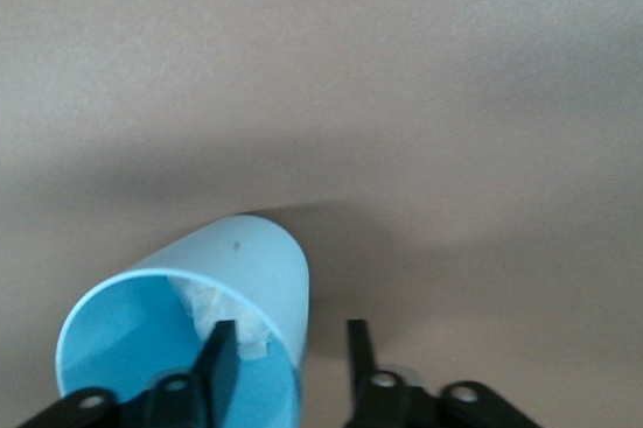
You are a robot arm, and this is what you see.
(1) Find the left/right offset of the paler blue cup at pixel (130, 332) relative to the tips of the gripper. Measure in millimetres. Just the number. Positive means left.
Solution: +60
